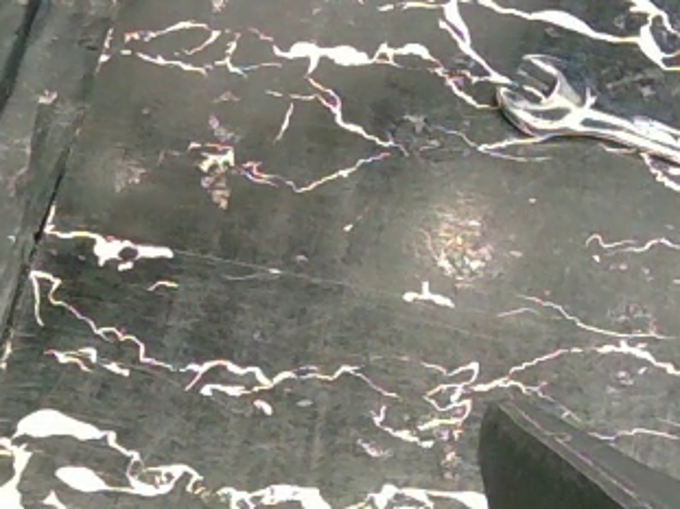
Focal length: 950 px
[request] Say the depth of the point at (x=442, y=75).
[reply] 36.4 cm.
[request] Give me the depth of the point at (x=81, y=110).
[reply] 34.3 cm.
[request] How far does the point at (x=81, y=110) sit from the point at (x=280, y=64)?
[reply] 7.6 cm.
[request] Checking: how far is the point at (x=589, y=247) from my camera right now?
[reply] 33.7 cm.
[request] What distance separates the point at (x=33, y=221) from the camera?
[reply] 32.3 cm.
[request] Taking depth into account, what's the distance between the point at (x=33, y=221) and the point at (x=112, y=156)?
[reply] 3.6 cm.
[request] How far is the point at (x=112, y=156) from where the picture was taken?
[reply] 33.3 cm.
